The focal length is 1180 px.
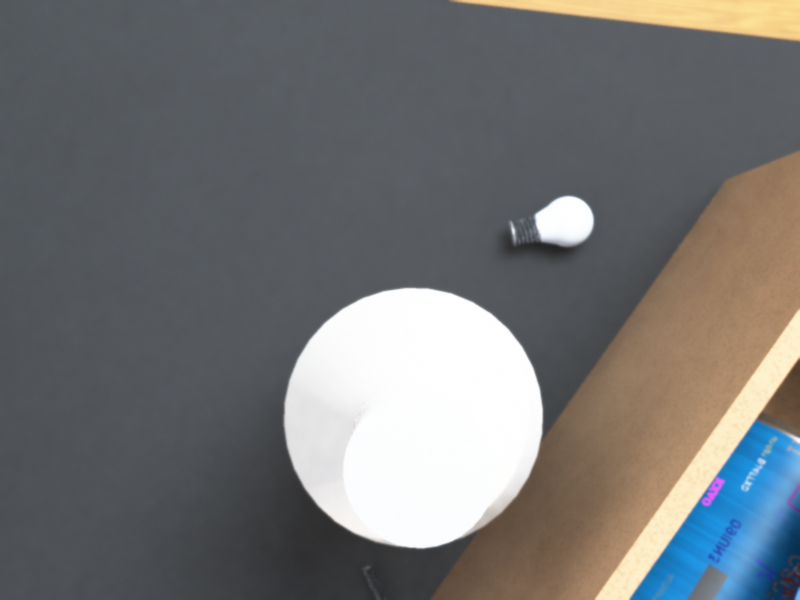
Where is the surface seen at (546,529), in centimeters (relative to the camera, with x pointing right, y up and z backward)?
(5.2, -8.1, -41.5)

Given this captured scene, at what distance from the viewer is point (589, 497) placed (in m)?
0.389

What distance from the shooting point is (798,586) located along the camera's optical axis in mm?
429

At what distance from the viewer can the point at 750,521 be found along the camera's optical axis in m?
0.431

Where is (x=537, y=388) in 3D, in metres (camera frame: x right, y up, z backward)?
(0.040, -0.026, -0.346)

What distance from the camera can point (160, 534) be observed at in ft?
1.749

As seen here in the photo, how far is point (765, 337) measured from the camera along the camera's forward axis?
0.325 meters

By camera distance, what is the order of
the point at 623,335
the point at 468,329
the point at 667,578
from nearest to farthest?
1. the point at 468,329
2. the point at 667,578
3. the point at 623,335

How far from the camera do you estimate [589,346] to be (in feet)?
1.751

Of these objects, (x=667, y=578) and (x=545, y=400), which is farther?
(x=545, y=400)

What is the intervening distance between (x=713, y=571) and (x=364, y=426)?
242 mm

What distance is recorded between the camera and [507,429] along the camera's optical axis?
31.8 cm

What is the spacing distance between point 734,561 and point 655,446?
0.324 ft

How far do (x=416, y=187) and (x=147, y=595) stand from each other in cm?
22.1

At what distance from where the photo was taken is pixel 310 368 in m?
0.336

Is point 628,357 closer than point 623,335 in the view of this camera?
Yes

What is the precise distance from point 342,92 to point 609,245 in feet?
0.457
